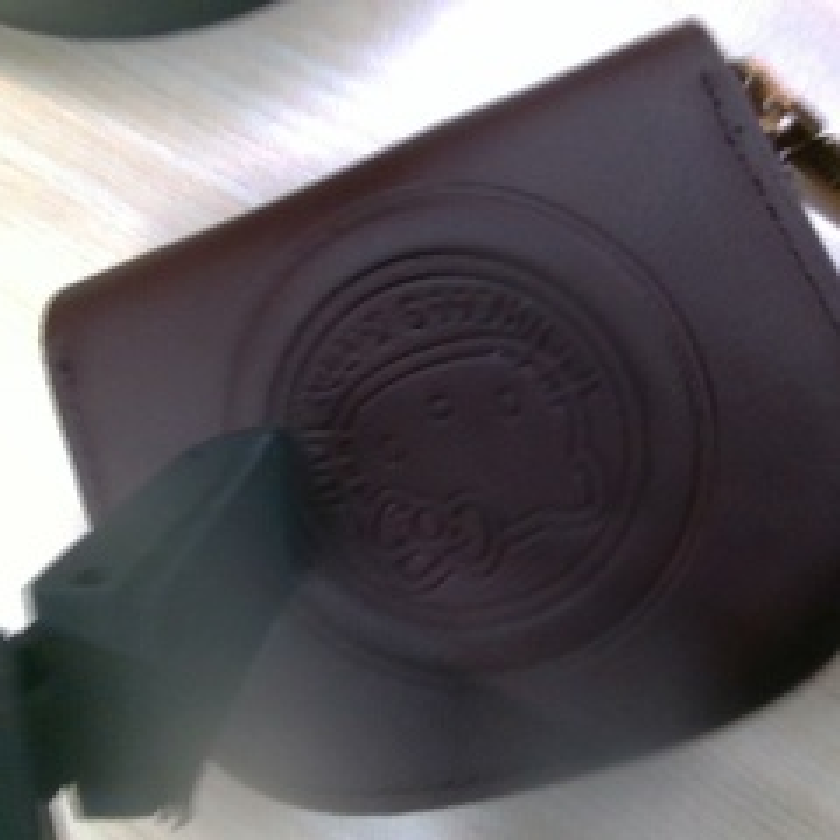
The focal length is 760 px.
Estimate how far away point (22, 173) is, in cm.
13.1
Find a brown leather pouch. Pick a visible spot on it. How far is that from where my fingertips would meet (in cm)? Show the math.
Where the fingertips would meet: pixel (577, 463), depth ≈ 11.2 cm
Brown leather pouch: pixel (537, 323), depth ≈ 9.5 cm
Forward = object depth − fingertip depth = 9.5 − 11.2 = -1.7 cm
Right of the fingertips ≈ -0.6 cm
Down from the fingertips ≈ -1.8 cm
Distance = √(forward² + right² + down²) = √((-1.7)² + (-0.6)² + (-1.8)²) = 2.5 cm
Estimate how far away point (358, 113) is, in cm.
12.1
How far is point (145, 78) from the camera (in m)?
0.126
